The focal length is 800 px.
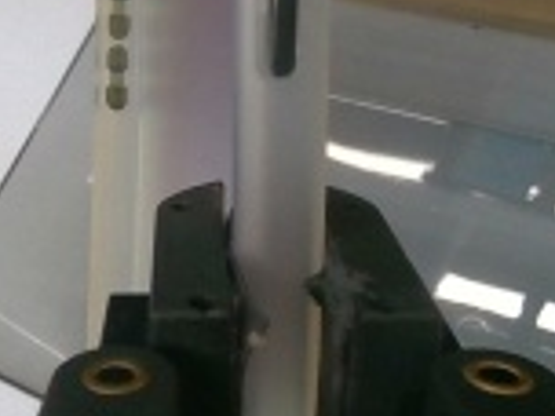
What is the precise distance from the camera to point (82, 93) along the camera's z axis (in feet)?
0.858

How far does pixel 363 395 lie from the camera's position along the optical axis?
77mm

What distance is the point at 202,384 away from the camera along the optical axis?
7.7 centimetres

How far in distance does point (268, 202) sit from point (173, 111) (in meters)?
0.086

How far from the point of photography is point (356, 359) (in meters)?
0.077

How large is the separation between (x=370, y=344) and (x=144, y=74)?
106mm

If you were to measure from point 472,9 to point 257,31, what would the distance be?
288 mm

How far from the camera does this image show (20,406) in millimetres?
316

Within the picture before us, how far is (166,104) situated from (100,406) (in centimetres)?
10.8

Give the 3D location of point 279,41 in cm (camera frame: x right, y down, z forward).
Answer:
(0.0, -1.7, 8.2)

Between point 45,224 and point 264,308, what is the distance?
19.1 centimetres

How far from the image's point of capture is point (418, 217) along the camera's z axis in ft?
1.031

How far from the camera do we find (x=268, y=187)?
0.280 feet

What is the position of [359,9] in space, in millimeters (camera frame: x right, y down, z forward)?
(35, -89, 362)

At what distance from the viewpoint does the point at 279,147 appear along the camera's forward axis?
0.277 ft

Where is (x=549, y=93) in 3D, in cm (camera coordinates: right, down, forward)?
(10.5, -4.5, 32.5)

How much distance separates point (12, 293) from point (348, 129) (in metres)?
0.156

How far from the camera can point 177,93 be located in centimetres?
16.6
